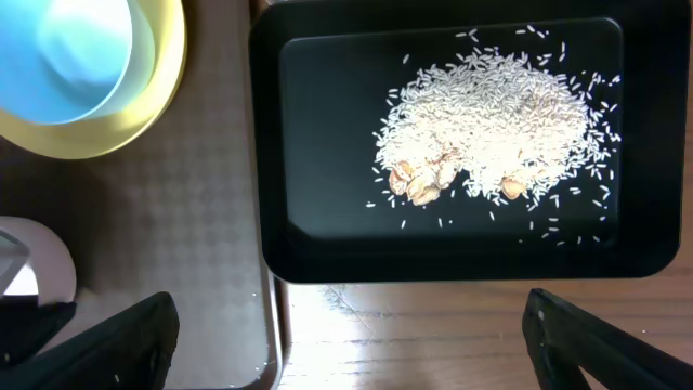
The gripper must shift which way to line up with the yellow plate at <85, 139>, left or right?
left
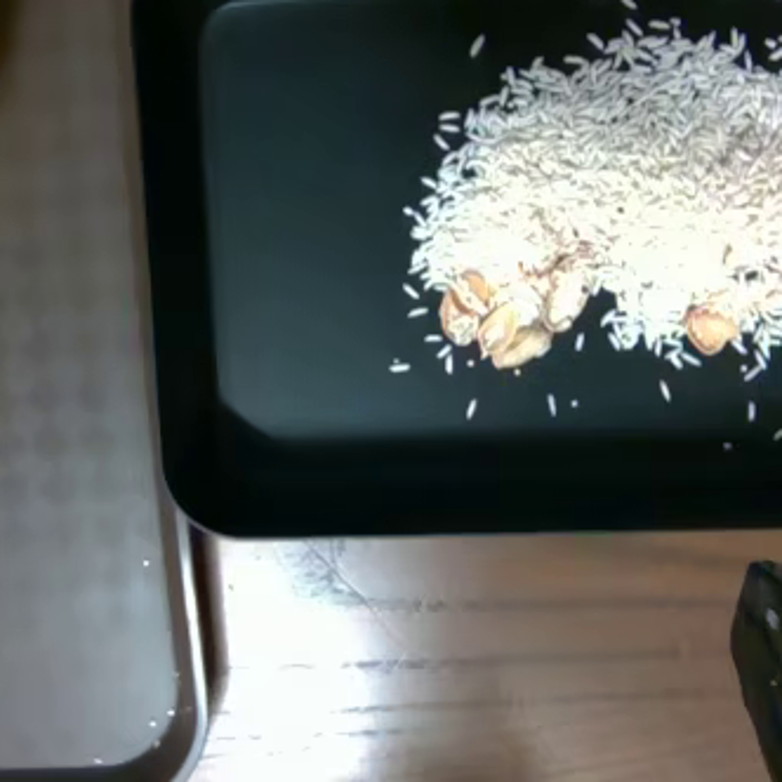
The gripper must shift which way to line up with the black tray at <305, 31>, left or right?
left
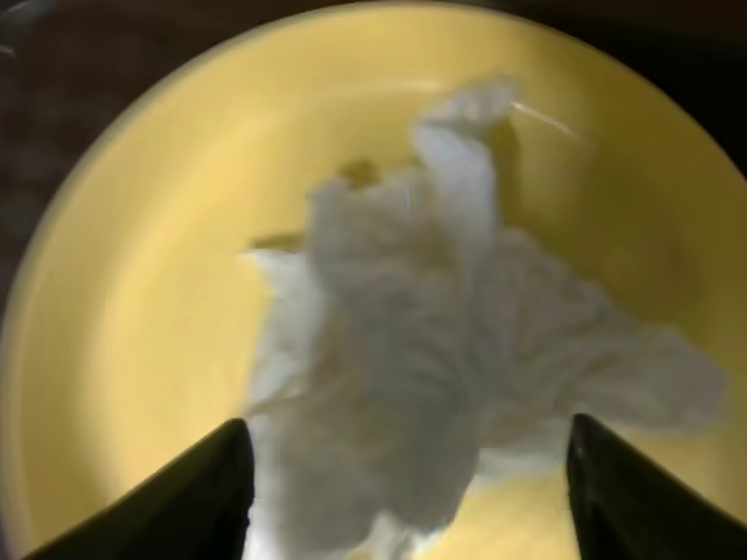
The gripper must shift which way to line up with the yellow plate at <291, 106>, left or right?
left
